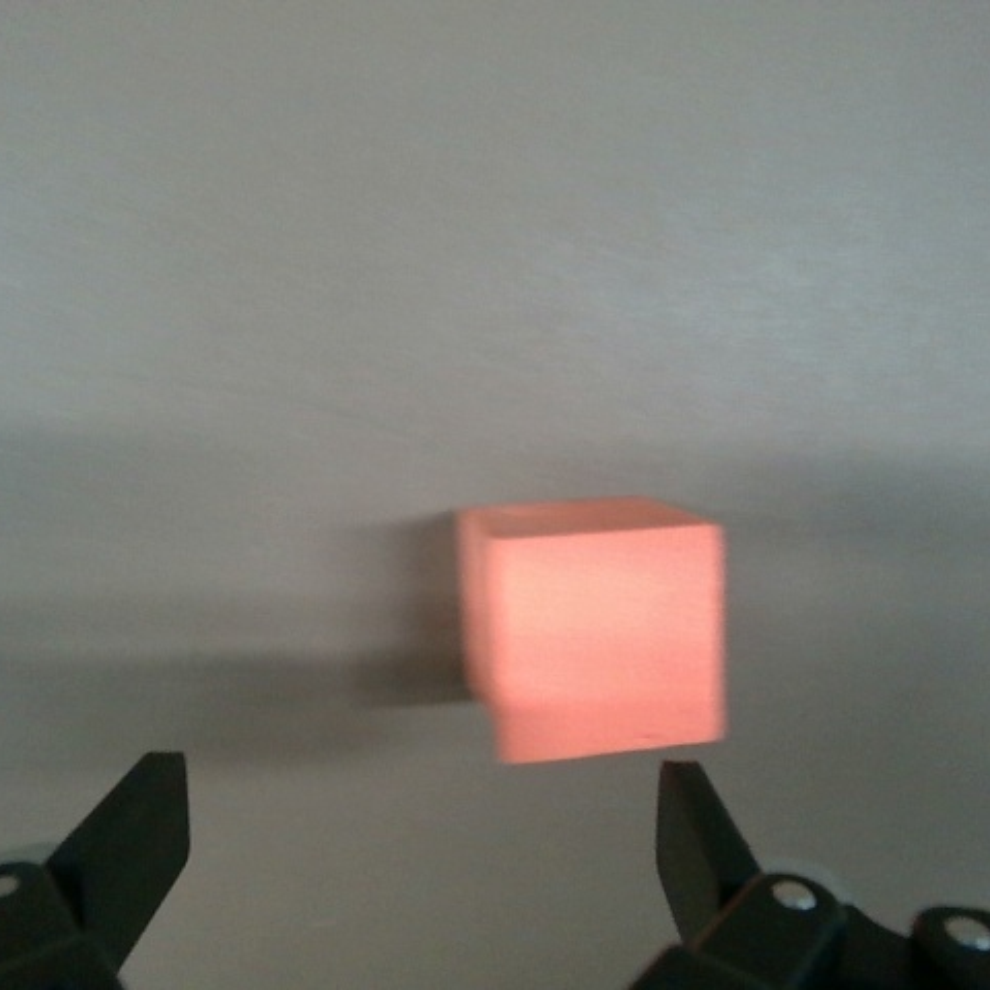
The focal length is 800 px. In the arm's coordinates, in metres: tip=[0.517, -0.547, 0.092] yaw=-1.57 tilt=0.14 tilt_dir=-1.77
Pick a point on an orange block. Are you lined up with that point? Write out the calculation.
Orange block: pixel (595, 597)
Spot straight below the gripper: (402, 669)
Gap right in the image: about 0.045 m
Gap up in the image: about 0.035 m
Image right, in the arm's axes = (cos(yaw), sin(yaw)) = (cos(-1.57), sin(-1.57)) = (0.001, -1.000)
Image up, in the arm's axes = (-sin(yaw), cos(yaw)) = (1.000, 0.001)
Move = gap right * image right + gap up * image up = 0.045 * (0.001, -1.000) + 0.035 * (1.000, 0.001) = (0.035, -0.045) m
Goal = tip + move = (0.517, -0.547) + (0.035, -0.045) = (0.552, -0.592) m
Length of the move = sqrt(0.035^2 + (-0.045)^2) = 0.057 m
Lined up (within 0.02 m)? 0.057 >= 0.02, so no
